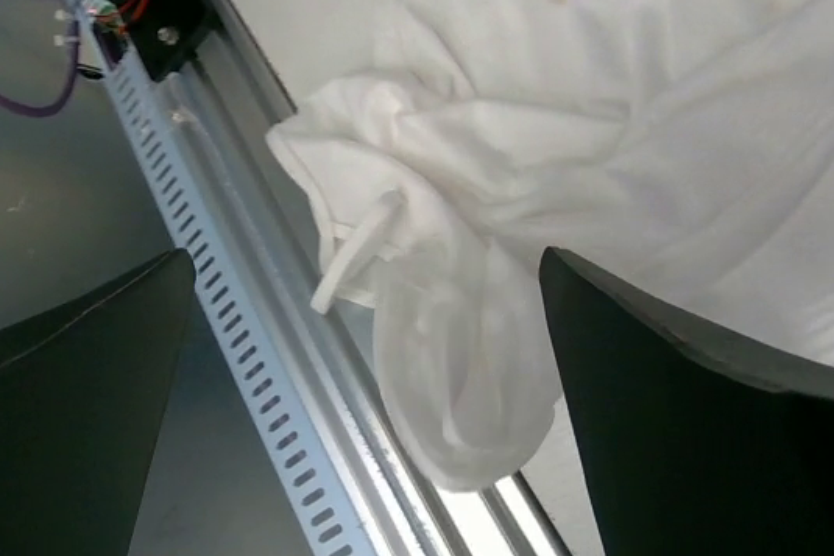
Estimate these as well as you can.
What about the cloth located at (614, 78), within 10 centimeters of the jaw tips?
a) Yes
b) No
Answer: b
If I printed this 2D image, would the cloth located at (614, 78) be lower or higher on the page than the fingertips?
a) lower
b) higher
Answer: b
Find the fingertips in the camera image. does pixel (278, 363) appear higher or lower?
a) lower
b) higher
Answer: a
